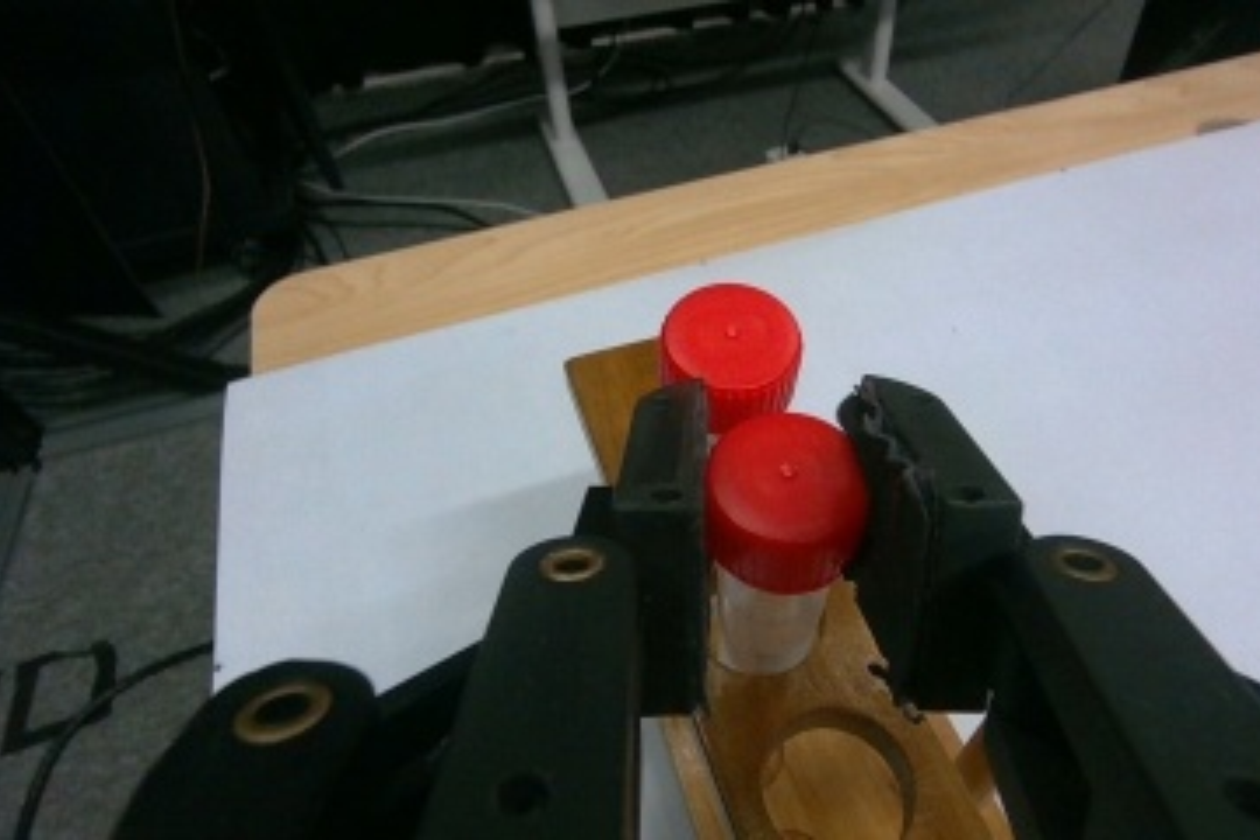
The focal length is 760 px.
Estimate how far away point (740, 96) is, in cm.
179.7
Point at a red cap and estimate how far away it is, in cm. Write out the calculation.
Pixel: (785, 481)
Edge pixels: (787, 414), (787, 593)
Apparent span = 593 - 414 = 179 px
Actual span: about 2.1 cm
Depth = focal length * actual span / apparent span = 760 * 2.1 / 179 = 8.9 cm
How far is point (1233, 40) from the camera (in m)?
1.293
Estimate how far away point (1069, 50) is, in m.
1.924
